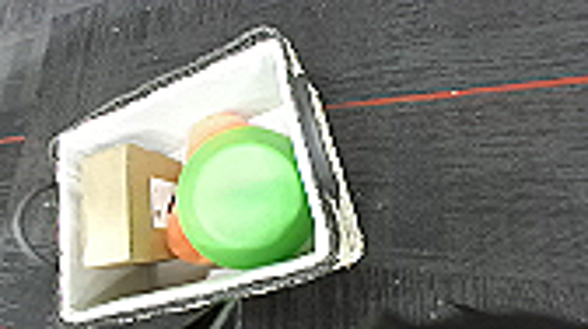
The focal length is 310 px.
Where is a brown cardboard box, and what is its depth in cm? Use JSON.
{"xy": [124, 239], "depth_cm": 40.2}
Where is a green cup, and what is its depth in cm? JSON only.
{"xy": [246, 218], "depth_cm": 36.6}
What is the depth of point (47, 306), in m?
0.637
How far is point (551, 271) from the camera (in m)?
0.355
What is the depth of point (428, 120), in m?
0.444
